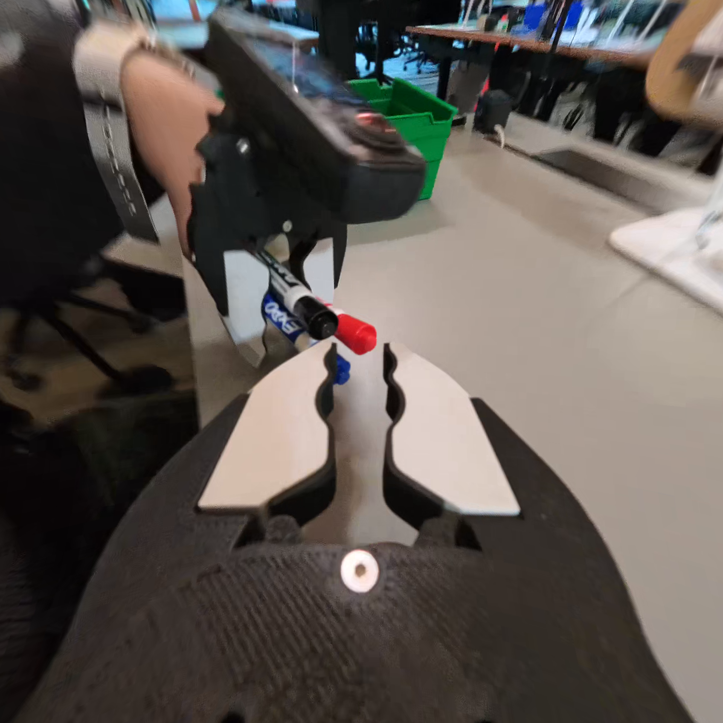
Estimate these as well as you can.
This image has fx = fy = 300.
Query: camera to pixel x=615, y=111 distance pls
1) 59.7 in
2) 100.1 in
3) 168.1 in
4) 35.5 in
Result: 1
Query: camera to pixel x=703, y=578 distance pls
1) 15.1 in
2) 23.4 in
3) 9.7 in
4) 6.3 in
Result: 4
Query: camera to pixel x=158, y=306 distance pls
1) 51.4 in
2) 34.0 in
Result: 1
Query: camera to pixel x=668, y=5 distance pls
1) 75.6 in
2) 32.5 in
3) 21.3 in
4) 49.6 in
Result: 4
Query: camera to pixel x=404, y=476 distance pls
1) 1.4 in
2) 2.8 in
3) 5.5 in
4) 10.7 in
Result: 2
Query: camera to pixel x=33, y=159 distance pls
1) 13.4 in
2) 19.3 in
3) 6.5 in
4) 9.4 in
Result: 3
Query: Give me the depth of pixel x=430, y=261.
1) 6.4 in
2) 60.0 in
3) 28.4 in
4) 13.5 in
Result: 4
